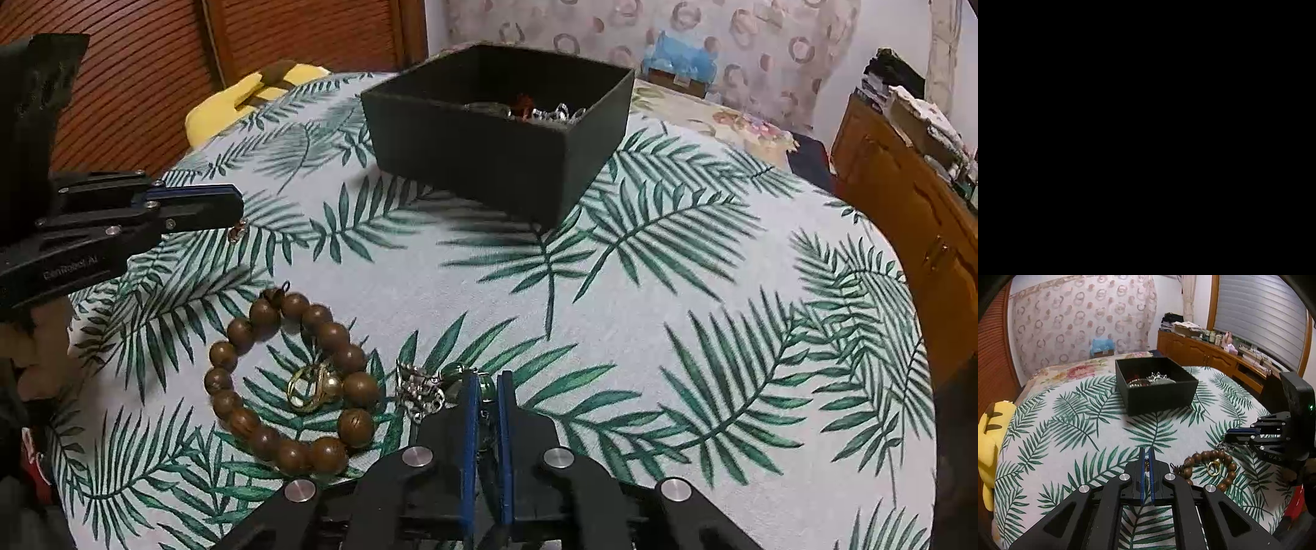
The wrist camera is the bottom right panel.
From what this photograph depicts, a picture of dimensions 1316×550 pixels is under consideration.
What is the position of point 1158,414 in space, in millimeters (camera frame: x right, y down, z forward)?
(21, -7, 223)

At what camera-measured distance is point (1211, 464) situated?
0.520 ft

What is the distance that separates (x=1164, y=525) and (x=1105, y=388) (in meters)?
0.270

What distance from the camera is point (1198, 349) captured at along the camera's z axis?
53.25 inches

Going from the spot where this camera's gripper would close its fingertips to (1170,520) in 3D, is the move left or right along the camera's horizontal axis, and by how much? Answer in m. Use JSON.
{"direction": "right", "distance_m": 0.026}

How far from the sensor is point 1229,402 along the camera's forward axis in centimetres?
27.6

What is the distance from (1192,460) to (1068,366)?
4.436ft

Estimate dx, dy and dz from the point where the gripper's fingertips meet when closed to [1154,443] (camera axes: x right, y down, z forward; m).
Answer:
(0.011, 0.000, 0.049)

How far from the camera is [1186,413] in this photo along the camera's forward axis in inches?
9.14

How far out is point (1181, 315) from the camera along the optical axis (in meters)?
1.667

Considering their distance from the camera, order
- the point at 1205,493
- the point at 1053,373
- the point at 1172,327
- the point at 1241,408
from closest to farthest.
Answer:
the point at 1205,493 < the point at 1241,408 < the point at 1053,373 < the point at 1172,327

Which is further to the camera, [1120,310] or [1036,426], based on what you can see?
[1120,310]

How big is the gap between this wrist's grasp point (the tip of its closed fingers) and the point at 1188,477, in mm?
61

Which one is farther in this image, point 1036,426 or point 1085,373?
point 1085,373

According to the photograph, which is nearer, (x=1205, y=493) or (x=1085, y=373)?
(x=1205, y=493)

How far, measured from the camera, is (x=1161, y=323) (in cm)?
181.7

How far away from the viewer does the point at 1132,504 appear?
2.63 inches

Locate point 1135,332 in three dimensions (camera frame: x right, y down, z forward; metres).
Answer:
(-0.176, -1.391, 1.750)

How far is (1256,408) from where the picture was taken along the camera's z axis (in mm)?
272

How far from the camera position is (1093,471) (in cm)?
14.2

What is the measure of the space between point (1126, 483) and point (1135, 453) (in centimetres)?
9.4

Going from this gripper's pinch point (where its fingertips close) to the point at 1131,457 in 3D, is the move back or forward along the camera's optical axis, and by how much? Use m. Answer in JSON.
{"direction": "forward", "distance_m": 0.031}

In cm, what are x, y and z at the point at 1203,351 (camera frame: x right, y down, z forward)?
(68.2, -79.8, 128.8)

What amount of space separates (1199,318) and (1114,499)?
7.633 feet

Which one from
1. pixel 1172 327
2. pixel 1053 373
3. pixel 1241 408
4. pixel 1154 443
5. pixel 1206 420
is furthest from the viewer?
pixel 1172 327

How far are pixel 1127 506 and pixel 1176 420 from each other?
15.3 cm

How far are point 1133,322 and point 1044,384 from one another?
1628 millimetres
